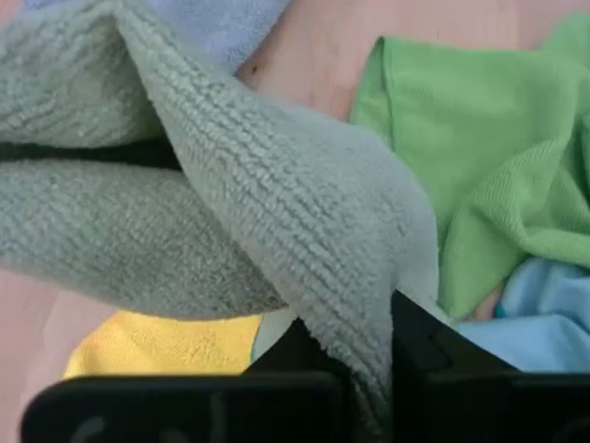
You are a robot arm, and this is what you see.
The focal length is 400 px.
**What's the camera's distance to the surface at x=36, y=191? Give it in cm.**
About 8 centimeters.

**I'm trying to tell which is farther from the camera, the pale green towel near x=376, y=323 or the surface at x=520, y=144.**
The surface at x=520, y=144 is further.

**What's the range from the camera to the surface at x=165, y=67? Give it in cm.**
The depth is 7 centimeters.

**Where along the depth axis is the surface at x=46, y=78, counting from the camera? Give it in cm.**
About 7 centimeters from the camera.

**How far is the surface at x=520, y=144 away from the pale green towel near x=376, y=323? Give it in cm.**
Around 22 centimeters, point to point.

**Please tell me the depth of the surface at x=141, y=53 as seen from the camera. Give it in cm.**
Depth: 7 centimeters.

